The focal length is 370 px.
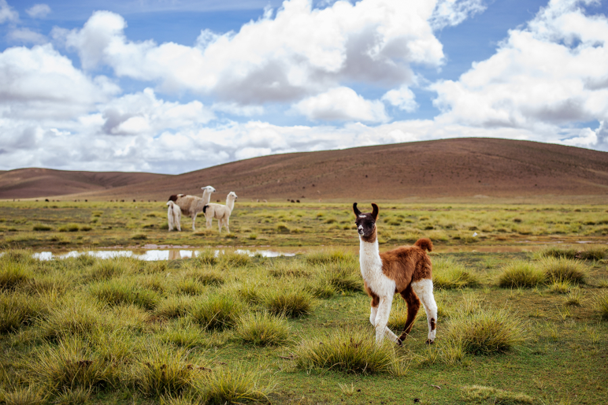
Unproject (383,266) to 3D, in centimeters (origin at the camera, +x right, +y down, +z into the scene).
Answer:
(93, 74, 430)

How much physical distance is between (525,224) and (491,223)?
209 cm

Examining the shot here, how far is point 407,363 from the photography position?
412cm

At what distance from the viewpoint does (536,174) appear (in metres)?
76.0

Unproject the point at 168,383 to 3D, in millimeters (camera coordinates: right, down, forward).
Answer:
(-1254, 1676, 3416)

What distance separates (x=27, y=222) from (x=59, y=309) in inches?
837

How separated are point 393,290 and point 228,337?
88.1 inches

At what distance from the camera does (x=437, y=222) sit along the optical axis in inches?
918

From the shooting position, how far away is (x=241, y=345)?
184 inches

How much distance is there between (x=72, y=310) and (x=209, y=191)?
14.9 meters

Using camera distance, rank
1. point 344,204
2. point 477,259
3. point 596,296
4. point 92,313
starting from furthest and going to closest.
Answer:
point 344,204
point 477,259
point 596,296
point 92,313

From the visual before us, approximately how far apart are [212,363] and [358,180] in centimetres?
7697

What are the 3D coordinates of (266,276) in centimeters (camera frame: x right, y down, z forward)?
(-73, 143, 719)

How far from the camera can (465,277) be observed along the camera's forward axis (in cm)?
775

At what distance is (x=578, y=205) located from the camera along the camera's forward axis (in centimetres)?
4297

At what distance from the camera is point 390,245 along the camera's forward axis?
1438cm

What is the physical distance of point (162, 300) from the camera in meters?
5.98

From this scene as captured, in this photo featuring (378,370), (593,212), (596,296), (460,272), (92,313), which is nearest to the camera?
(378,370)

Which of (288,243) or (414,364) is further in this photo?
(288,243)

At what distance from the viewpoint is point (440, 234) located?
56.2 feet

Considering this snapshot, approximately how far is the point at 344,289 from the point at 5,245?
13.0 m

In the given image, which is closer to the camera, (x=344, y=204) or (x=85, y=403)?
(x=85, y=403)

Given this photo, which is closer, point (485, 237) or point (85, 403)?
point (85, 403)
